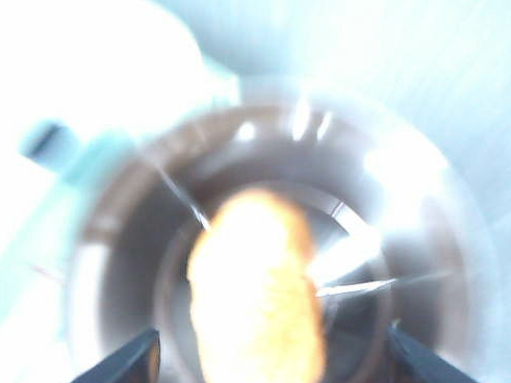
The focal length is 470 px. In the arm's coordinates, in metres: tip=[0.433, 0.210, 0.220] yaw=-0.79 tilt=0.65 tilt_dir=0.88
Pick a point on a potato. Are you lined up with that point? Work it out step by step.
Potato: pixel (255, 305)
Where the gripper would land if lowered straight down: (282, 349)
Error right in the image ~ -0.010 m
Error up in the image ~ 0.016 m
Image right, in the arm's axes = (cos(yaw), sin(yaw)) = (cos(-0.79), sin(-0.79)) = (0.704, -0.710)
Image up, in the arm's axes = (-sin(yaw), cos(yaw)) = (0.710, 0.704)
Move = error right * image right + error up * image up = -0.010 * (0.704, -0.710) + 0.016 * (0.710, 0.704) = (0.004, 0.018) m
Goal = tip + move = (0.433, 0.210) + (0.004, 0.018) = (0.437, 0.228) m
Distance to move = sqrt(0.004**2 + 0.018**2) = 0.018 m
Lined up (within 0.02 m)? 0.018 < 0.02, so yes
